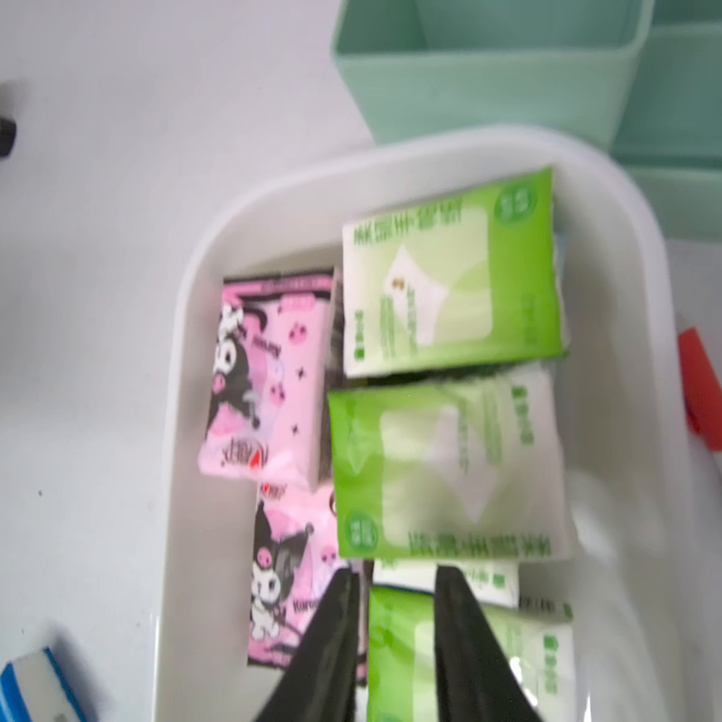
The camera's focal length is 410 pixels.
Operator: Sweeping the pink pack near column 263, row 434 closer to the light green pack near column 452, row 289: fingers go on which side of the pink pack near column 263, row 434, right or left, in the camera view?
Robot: Left
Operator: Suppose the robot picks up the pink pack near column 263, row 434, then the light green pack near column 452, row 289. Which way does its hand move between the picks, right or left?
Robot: Right
